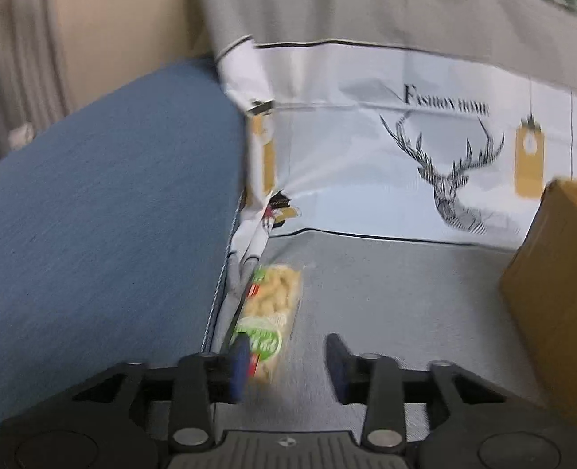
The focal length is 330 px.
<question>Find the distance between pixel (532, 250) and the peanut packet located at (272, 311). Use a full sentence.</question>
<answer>In the real scene, pixel (532, 250) and the peanut packet located at (272, 311) are separated by 23.8cm, point to point.</answer>
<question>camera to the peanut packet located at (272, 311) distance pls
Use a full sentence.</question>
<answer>The distance from the camera to the peanut packet located at (272, 311) is 24.4cm.</answer>
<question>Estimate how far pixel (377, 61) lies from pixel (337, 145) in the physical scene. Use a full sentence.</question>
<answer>Between pixel (337, 145) and pixel (377, 61), the distance is 13.7cm.</answer>
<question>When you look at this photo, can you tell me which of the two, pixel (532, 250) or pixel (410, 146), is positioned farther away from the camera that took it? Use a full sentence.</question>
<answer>Looking at pixel (532, 250) and pixel (410, 146), the one further back is pixel (410, 146).</answer>
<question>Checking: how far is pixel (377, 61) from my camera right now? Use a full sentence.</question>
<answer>The image puts pixel (377, 61) at a depth of 40.3cm.</answer>
